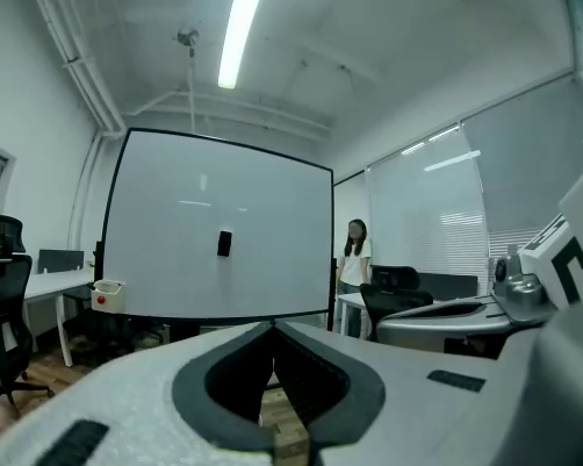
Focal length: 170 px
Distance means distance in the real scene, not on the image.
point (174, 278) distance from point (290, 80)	3017 millimeters.
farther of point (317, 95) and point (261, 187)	Point (317, 95).
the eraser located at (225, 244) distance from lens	737 millimeters.
